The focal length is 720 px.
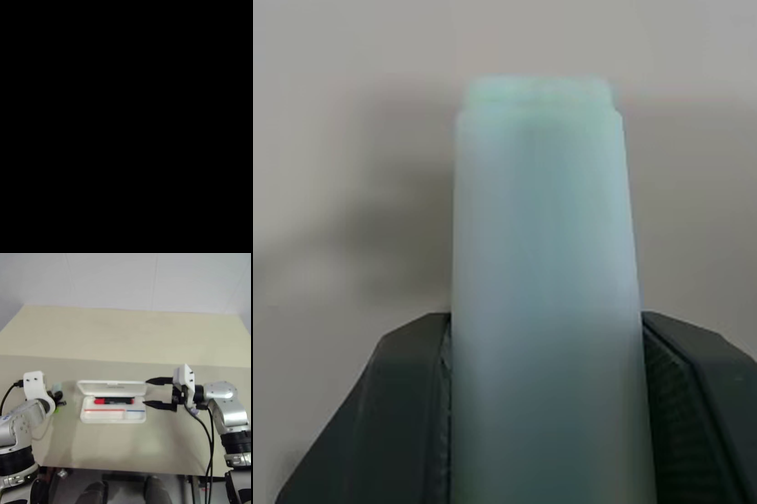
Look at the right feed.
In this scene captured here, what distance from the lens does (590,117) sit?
101 millimetres

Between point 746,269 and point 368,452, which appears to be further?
point 746,269

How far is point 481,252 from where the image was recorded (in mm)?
94

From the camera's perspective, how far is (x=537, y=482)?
0.079 meters

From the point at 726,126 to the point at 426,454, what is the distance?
8.2cm

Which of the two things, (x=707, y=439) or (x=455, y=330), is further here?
(x=455, y=330)

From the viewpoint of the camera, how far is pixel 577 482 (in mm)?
80

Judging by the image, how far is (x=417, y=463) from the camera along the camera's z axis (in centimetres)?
6.5

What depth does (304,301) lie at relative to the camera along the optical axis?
0.354ft

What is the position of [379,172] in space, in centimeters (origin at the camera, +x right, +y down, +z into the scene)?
(-2.0, -1.3, 11.5)

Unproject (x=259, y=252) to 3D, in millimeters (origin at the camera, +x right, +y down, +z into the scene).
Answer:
(-38, 0, 111)

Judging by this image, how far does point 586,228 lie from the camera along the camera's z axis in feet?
0.306

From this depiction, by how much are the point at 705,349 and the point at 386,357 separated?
0.115 feet

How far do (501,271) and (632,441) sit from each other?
0.086ft

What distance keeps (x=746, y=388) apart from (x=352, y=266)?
0.062 m

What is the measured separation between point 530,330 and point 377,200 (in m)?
0.040

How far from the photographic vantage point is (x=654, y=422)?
0.274ft

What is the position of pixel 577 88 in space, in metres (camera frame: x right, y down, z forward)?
(0.010, -0.023, 0.104)

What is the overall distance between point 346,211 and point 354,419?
0.050 metres

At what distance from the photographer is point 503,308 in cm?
8.8
